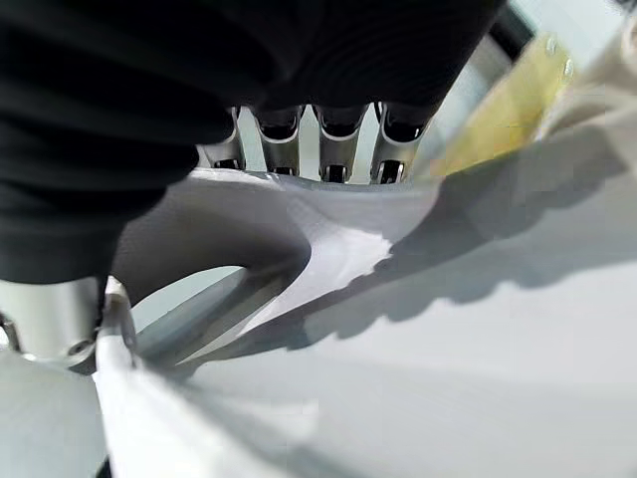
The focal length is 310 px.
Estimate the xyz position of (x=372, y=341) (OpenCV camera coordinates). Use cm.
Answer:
(2.7, 3.4, 12.1)

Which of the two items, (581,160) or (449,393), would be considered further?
(581,160)

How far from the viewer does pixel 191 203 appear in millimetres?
122

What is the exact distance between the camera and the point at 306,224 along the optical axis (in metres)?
0.14

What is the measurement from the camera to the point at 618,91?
0.17 metres

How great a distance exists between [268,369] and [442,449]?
0.06 metres

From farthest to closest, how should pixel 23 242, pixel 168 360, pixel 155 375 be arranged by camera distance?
pixel 168 360, pixel 155 375, pixel 23 242

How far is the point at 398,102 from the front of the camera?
84 millimetres

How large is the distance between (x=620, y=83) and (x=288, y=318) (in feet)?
0.71

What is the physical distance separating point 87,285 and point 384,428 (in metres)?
0.09

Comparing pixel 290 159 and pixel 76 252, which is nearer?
pixel 76 252

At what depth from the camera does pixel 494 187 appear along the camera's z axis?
14.5 cm

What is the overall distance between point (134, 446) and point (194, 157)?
0.230 ft

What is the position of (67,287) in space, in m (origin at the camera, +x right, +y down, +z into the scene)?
(-0.055, 0.008, 0.074)

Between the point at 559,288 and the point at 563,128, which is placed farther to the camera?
the point at 563,128

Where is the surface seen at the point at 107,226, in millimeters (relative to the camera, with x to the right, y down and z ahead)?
(-40, -6, 65)

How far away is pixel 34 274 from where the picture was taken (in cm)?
6.7

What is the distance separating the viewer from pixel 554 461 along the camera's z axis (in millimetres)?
83

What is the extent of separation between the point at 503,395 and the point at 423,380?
2.3cm

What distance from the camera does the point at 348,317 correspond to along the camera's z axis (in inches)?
5.15

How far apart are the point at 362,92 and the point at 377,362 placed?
8.9cm

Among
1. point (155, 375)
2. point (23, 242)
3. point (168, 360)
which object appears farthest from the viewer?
point (168, 360)

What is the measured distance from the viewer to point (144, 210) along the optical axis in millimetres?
68
